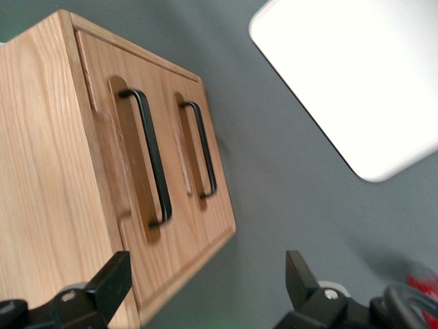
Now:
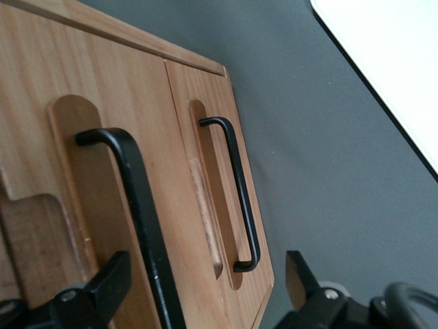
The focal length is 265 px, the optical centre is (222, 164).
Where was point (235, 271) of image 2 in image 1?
[201, 198]
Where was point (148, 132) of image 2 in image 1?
[149, 101]
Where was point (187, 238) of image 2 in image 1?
[170, 164]
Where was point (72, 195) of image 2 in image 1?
[116, 117]
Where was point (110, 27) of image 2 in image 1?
[132, 48]
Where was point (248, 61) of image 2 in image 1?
[215, 74]
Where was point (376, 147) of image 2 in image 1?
[299, 128]
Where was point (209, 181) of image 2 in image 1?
[184, 140]
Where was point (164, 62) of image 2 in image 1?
[158, 68]
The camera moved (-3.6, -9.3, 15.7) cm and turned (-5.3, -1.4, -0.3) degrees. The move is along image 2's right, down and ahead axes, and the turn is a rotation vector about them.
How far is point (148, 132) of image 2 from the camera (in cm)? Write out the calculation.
In image 1: (149, 101)
Lens distortion: small
With the camera's turn undone = (149, 101) rotated by (5.3, 1.4, 0.3) degrees = (154, 75)
Shift in y = 75 - 132 = -57 px
Pixels from centre = 75 - 164 = -89 px
Depth = (focal length × move down - pixels from centre × move ahead) / shift = (265 × (-9.3) - (-89) × 15.7) / (-57) = (-2464.5 - (-1397.3)) / (-57) = -1067.2 / (-57) = 18.7 cm
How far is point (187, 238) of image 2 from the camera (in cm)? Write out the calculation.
In image 1: (170, 164)
Lens distortion: small
With the camera's turn undone = (170, 164) rotated by (5.3, 1.4, 0.3) degrees = (177, 139)
Shift in y = 139 - 238 = -99 px
Pixels from centre = 139 - 164 = -25 px
Depth = (focal length × move down - pixels from centre × move ahead) / shift = (265 × (-9.3) - (-25) × 15.7) / (-99) = (-2464.5 - (-392.5)) / (-99) = -2072 / (-99) = 20.9 cm
